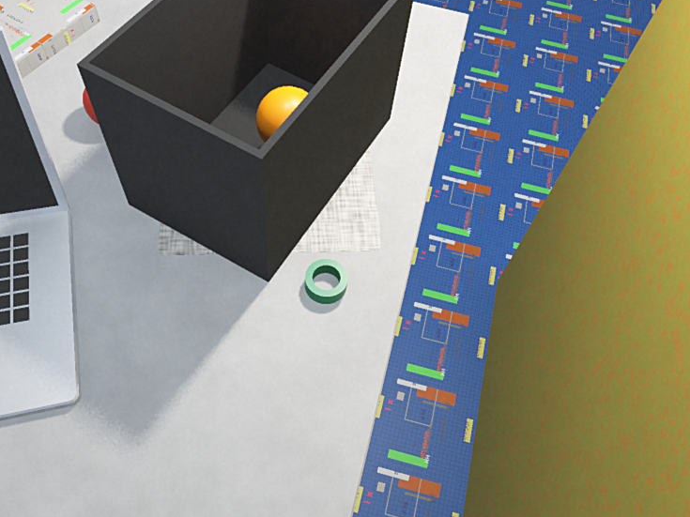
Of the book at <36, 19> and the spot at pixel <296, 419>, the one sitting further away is the book at <36, 19>.
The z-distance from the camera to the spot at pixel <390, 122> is 87.0 cm.
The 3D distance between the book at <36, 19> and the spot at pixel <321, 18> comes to 40.7 cm.
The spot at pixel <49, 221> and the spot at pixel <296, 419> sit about 36.6 cm from each other.
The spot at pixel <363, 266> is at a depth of 75.2 cm.
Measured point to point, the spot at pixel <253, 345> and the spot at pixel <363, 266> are 16.0 cm apart.
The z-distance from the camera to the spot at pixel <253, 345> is 69.1 cm.
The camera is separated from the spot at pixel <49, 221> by 73.7 cm.
